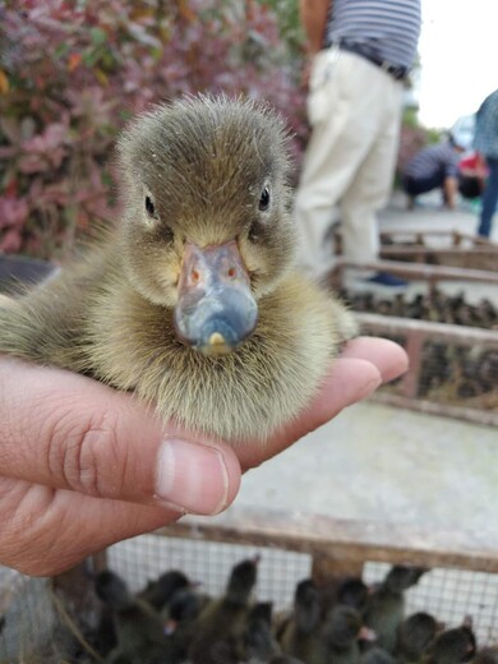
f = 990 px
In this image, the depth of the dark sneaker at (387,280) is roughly 4438 millimeters.
